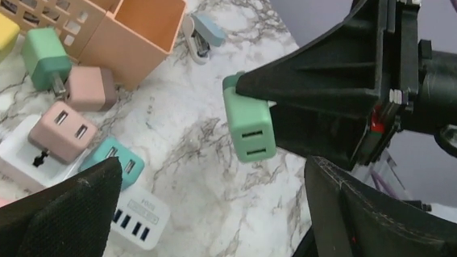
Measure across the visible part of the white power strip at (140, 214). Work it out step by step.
True size ≈ 5.2 cm
Edges: (125, 246), (151, 193)
Apparent size = √((151 - 125)² + (246 - 193)²) = 59 px
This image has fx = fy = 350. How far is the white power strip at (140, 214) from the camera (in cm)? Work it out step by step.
Depth = focal length × true size / apparent size = 350 × 5.2 / 59 = 30.8 cm
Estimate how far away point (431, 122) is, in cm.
21.9
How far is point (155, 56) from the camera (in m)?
0.349
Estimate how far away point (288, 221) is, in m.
0.490
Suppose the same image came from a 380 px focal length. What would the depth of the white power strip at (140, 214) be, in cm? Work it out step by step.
Depth = focal length × true size / apparent size = 380 × 5.2 / 59 = 33.5 cm
